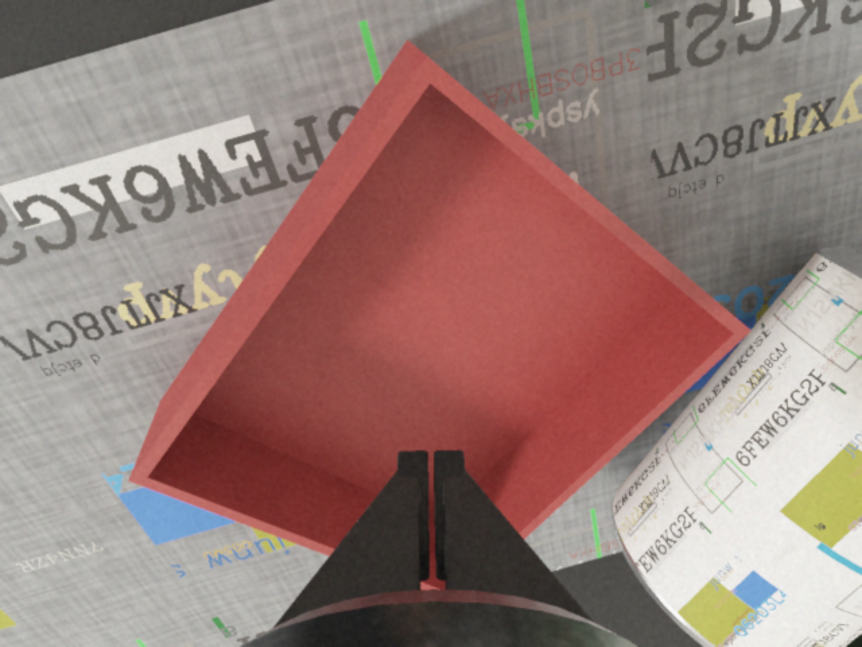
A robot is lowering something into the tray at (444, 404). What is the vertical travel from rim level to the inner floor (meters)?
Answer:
0.03 m
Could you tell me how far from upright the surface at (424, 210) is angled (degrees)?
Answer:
90°
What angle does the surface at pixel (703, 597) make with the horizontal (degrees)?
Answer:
52°
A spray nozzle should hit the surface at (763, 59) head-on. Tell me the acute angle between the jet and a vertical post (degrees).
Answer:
0°
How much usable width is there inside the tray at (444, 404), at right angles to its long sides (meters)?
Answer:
0.10 m
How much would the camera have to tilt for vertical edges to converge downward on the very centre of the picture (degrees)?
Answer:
31°
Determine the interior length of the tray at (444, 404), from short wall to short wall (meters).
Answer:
0.12 m
